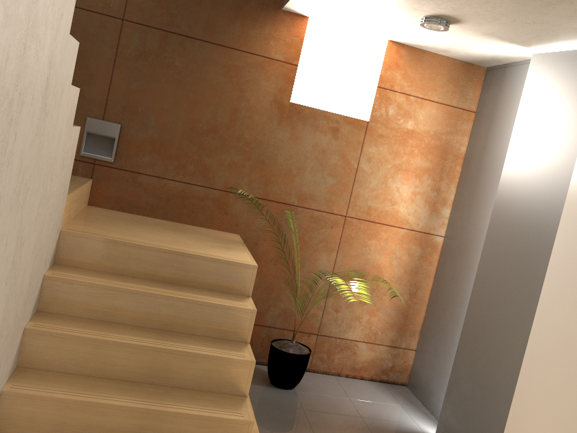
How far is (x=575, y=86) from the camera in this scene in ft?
10.9

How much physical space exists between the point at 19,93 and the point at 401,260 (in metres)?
3.33

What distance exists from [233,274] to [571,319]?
1711 mm

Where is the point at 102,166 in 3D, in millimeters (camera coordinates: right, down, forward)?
(-1251, -340, 4092)

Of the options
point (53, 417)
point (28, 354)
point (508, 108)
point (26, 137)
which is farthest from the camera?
point (508, 108)

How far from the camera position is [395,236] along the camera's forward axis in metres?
4.55

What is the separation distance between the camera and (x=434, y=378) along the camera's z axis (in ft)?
14.3

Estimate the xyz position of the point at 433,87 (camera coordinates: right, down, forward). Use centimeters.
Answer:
(107, -95, 444)

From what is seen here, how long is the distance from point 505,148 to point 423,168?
2.22 feet

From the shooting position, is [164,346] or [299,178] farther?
[299,178]

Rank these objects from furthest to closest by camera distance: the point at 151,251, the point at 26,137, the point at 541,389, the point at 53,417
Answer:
the point at 151,251, the point at 541,389, the point at 53,417, the point at 26,137

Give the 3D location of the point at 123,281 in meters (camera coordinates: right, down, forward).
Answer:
(-0.84, 0.33, 3.11)

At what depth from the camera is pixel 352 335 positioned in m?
4.60

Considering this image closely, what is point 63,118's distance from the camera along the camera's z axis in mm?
2557

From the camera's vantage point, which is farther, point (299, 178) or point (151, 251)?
point (299, 178)

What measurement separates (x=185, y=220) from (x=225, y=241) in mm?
463

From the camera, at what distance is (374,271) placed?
456cm

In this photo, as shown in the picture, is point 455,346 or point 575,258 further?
point 455,346

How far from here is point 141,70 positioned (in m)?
4.05

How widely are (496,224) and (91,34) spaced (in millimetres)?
2863

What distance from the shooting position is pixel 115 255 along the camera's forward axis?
10.5 feet

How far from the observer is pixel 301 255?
444 cm

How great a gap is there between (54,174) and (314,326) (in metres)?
2.46
